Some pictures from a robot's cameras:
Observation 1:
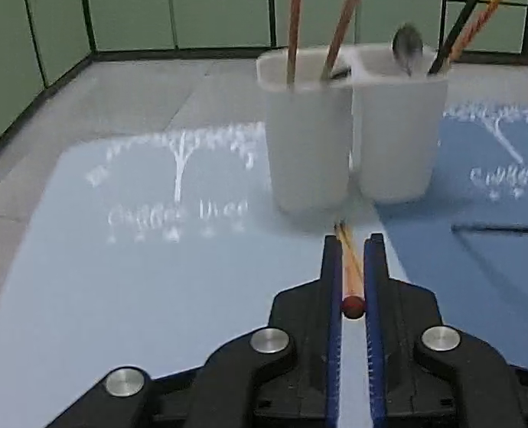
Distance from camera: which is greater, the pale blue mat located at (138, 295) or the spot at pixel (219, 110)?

the spot at pixel (219, 110)

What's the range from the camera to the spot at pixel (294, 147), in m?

0.36 m

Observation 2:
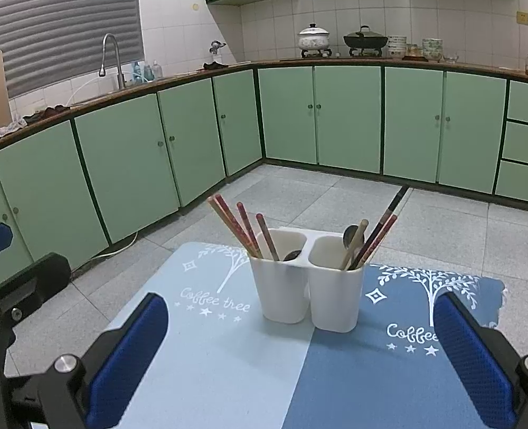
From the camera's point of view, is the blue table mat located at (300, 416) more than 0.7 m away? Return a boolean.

false

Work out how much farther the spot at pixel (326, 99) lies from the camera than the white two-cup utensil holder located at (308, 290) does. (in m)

1.53 m

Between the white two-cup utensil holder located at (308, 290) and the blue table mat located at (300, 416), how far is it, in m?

0.17 m

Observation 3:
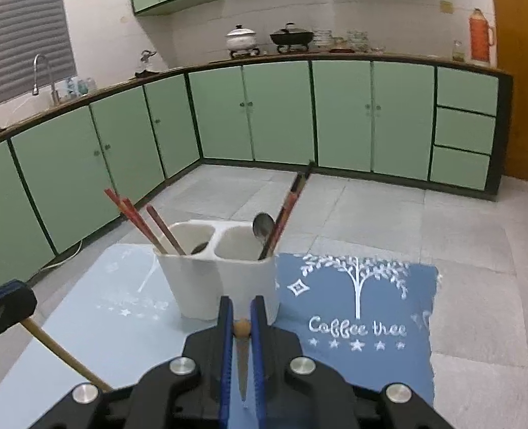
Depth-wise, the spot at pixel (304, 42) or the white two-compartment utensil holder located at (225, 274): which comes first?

the white two-compartment utensil holder located at (225, 274)

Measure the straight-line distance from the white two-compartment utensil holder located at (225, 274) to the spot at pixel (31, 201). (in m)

1.40 m

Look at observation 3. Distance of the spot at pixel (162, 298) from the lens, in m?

0.45 m

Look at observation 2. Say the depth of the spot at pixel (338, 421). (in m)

0.31 m

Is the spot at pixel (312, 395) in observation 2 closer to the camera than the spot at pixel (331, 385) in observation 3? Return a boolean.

false

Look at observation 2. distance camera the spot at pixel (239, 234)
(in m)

0.39 m

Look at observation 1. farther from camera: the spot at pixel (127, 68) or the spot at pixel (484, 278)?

the spot at pixel (127, 68)

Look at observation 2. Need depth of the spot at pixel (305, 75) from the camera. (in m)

1.95 m

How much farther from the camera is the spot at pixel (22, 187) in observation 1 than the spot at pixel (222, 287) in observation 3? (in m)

1.01 m

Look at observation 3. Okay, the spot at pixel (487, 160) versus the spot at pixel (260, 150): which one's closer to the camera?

the spot at pixel (487, 160)

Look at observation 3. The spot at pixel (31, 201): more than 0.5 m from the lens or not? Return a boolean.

true

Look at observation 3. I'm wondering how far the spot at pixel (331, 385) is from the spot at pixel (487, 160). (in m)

1.91 m

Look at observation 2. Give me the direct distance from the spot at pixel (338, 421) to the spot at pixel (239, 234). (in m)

0.25 m

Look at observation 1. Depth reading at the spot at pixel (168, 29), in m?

2.01 m

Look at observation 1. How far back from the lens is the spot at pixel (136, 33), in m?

2.05 m

